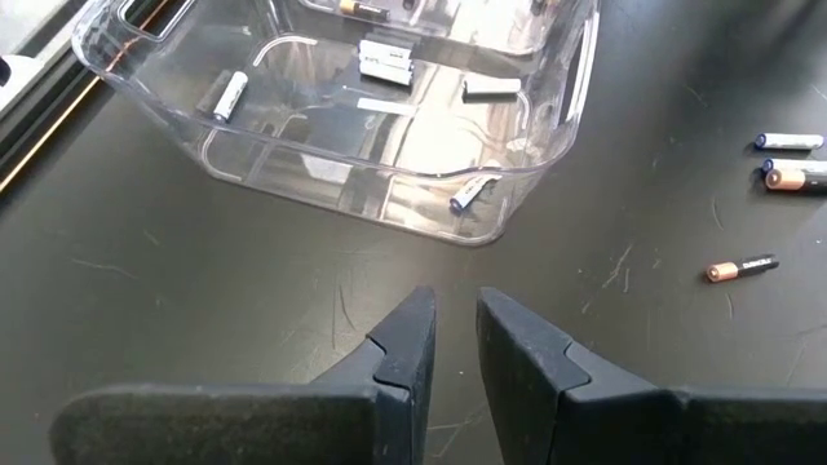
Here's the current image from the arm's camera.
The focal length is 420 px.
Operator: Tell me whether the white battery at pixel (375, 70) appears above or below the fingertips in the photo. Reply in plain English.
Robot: The white battery at pixel (375, 70) appears above the fingertips in the photo.
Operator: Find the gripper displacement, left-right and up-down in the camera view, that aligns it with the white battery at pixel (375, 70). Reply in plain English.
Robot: 43 millimetres left and 66 millimetres up should do it.
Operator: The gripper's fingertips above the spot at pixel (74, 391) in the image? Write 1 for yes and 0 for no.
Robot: 1.
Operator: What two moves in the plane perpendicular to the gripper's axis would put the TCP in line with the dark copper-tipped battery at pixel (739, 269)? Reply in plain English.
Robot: To center the dark copper-tipped battery at pixel (739, 269) on the tool axis, the gripper moves 189 millimetres right and 51 millimetres down.
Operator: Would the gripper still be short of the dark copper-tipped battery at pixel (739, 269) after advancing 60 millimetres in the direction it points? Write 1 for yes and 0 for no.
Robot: 1
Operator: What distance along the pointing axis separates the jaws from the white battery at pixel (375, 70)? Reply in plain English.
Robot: 250 millimetres forward.
